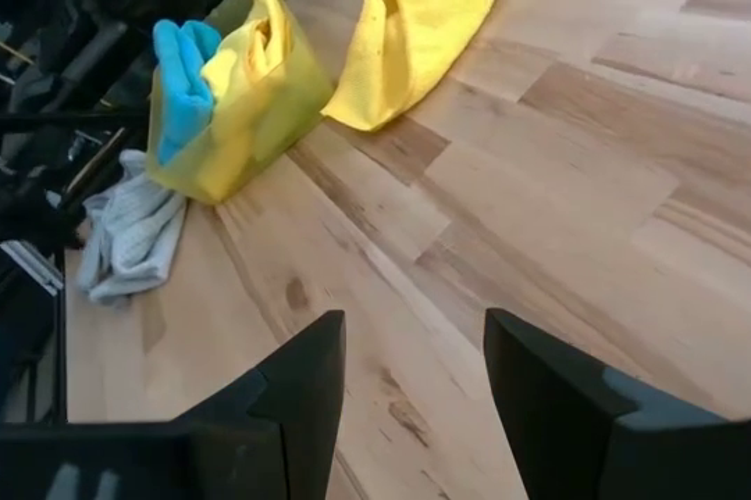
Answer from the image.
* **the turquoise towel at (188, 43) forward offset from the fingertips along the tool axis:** 388 millimeters.
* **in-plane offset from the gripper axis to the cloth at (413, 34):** Right: 20 millimeters, then up: 92 millimeters.
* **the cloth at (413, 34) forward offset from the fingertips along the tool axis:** 295 millimeters.
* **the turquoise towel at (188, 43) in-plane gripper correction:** Left: 194 millimeters, then up: 93 millimeters.
